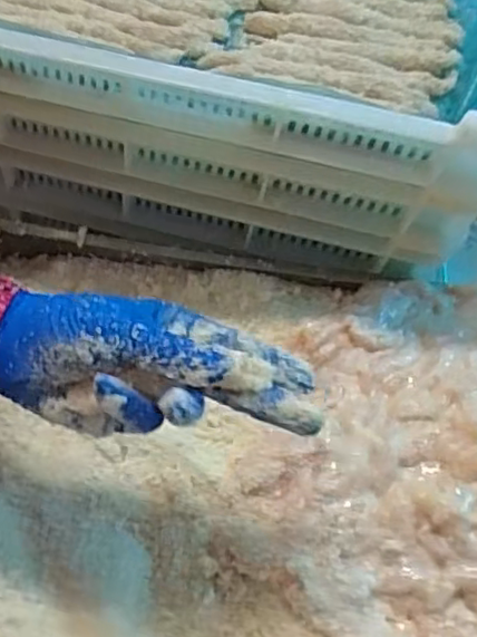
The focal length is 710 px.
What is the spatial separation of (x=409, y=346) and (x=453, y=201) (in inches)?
3.87

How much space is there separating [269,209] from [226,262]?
2.05 inches

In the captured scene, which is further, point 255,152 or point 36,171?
point 36,171

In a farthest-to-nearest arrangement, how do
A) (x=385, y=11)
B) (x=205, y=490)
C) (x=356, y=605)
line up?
(x=385, y=11) > (x=205, y=490) > (x=356, y=605)

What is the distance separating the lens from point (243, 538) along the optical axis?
1.426 feet

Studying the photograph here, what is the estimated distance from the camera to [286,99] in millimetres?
426

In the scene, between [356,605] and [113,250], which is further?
[113,250]

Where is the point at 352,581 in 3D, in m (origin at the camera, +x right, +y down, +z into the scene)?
(0.060, 0.145, 0.416)

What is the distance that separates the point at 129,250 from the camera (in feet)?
1.77

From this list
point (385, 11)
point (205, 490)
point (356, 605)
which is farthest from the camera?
point (385, 11)

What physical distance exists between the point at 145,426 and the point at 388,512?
0.17 metres

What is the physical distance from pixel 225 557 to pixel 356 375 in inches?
5.60

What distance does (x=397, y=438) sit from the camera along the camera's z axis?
1.501ft

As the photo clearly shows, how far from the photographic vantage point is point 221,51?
485mm

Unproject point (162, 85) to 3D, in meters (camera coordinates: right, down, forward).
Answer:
(-0.050, -0.149, 0.450)

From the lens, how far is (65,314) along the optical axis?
0.33 meters

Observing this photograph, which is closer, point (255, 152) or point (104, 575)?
point (104, 575)

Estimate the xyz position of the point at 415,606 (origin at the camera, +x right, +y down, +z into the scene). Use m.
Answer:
(0.094, 0.157, 0.419)

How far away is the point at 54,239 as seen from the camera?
53.7cm

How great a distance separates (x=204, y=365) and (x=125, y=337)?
4.0cm

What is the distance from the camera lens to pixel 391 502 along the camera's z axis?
0.44m

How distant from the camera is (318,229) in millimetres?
525

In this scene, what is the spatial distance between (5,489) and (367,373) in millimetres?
244
